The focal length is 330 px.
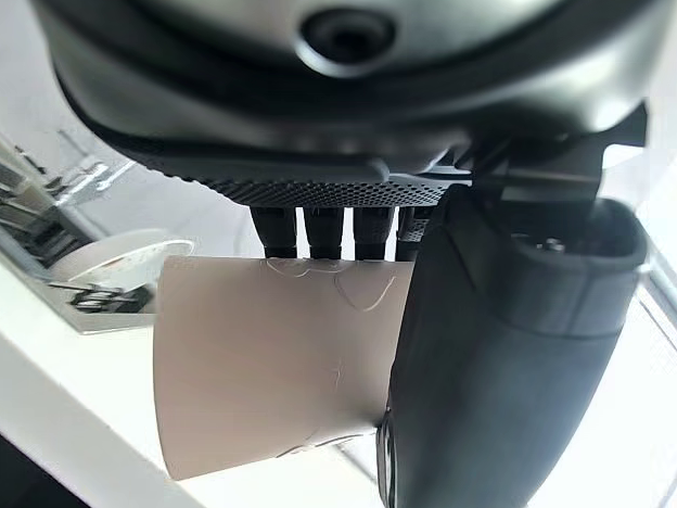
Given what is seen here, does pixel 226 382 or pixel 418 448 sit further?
pixel 226 382

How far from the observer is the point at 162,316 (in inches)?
4.62

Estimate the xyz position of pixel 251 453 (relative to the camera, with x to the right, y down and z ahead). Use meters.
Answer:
(-0.030, 0.068, 0.111)

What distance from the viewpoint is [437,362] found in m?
0.074

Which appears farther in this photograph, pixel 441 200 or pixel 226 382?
pixel 226 382

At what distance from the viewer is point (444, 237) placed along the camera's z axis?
0.068 meters

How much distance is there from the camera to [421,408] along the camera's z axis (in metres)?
0.081

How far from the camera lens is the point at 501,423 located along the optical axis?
0.068m

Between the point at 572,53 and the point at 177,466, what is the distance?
0.143 metres

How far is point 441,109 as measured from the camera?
5.2 centimetres

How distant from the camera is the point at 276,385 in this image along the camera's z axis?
0.381 feet

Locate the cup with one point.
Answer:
(273,363)

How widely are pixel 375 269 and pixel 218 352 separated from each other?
6.7 centimetres

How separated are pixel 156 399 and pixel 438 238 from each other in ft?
0.350

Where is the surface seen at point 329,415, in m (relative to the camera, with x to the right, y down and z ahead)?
(-0.003, 0.057, 0.115)

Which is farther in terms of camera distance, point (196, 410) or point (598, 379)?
point (196, 410)

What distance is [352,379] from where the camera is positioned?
118 mm

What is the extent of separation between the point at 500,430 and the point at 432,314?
2.9 centimetres
